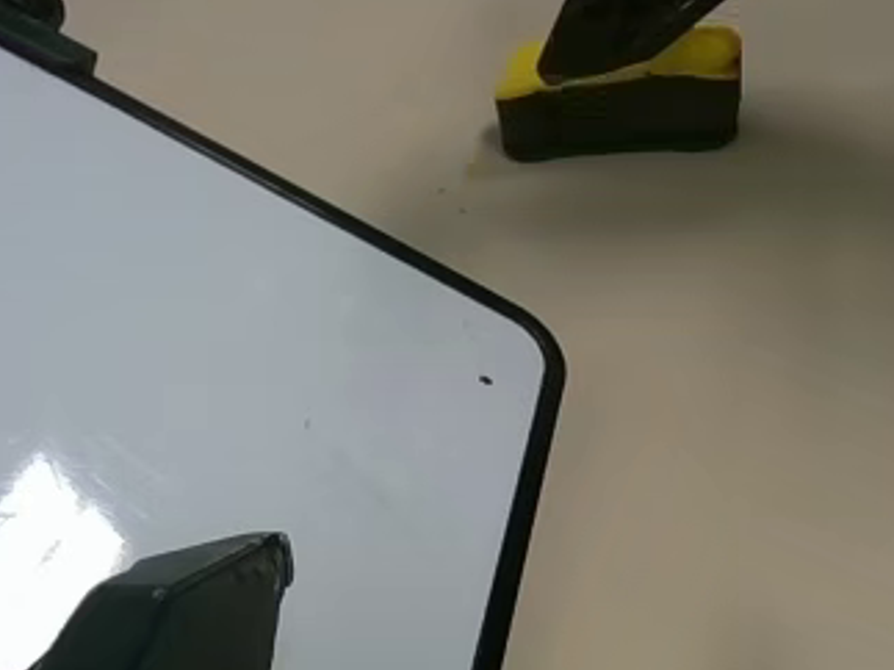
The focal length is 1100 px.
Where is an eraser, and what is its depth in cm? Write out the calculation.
Position in the image: (621, 92)
Edge pixels: (495, 102), (741, 85)
Span in the image = sqrt((741 - 495)**2 + (102 - 85)**2) = 247 px
True span ~ 6.8 cm
Depth = focal length * true span / span in the image = 1100 * 6.8 / 247 = 30.3 cm
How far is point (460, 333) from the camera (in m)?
0.212
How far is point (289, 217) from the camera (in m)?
0.208
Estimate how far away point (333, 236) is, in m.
0.211
